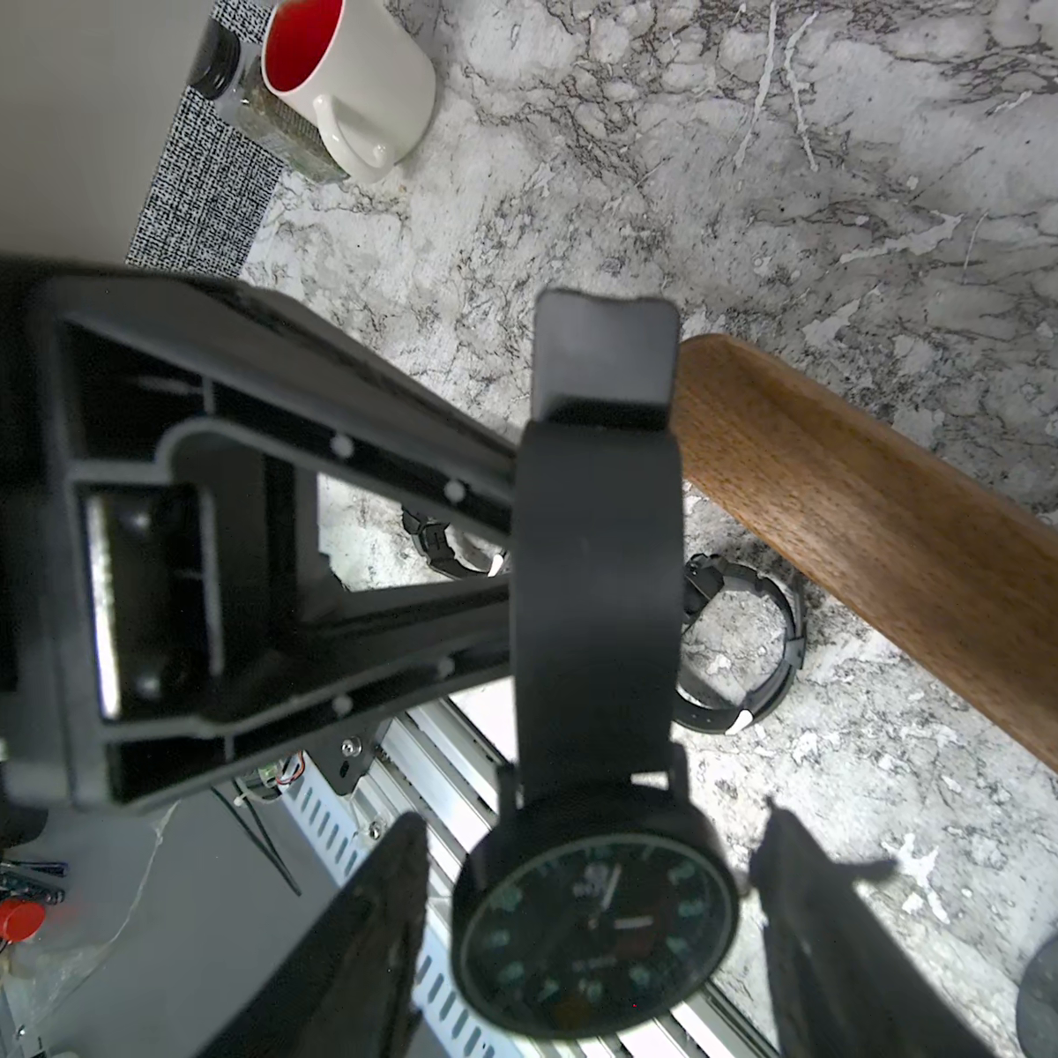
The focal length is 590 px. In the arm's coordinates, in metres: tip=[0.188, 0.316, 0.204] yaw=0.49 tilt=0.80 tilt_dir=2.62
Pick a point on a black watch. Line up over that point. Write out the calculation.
Black watch: pixel (593, 925)
Where the gripper would land: (598, 851)
Error right in the image: about 0.007 m
Error up in the image: about -0.005 m
Image right, in the arm's axes = (cos(yaw), sin(yaw)) = (cos(0.49), sin(0.49)) = (0.882, 0.471)
Image up, in the arm's axes = (-sin(yaw), cos(yaw)) = (-0.471, 0.882)
Move = error right * image right + error up * image up = 0.007 * (0.882, 0.471) + (-0.005) * (-0.471, 0.882) = (0.009, -0.001) m
New position = tip + move = (0.188, 0.316) + (0.009, -0.001) = (0.197, 0.315) m
Length of the move = sqrt(0.009^2 + (-0.001)^2) = 0.009 m
Lined up before moving (within 0.02 m)? 0.009 < 0.02, so yes
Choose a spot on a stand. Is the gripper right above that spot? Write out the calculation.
Stand: pixel (1053, 641)
Where the gripper would land: (598, 851)
Error right in the image: about 0.078 m
Error up in the image: about 0.031 m
Image right, in the arm's axes = (cos(yaw), sin(yaw)) = (cos(0.49), sin(0.49)) = (0.882, 0.471)
Image up, in the arm's axes = (-sin(yaw), cos(yaw)) = (-0.471, 0.882)
Move = error right * image right + error up * image up = 0.078 * (0.882, 0.471) + 0.031 * (-0.471, 0.882) = (0.054, 0.064) m
New position = tip + move = (0.188, 0.316) + (0.054, 0.064) = (0.242, 0.380) m
Length of the move = sqrt(0.054^2 + 0.064^2) = 0.084 m
Lined up (within 0.02 m)? 0.084 >= 0.02, so no
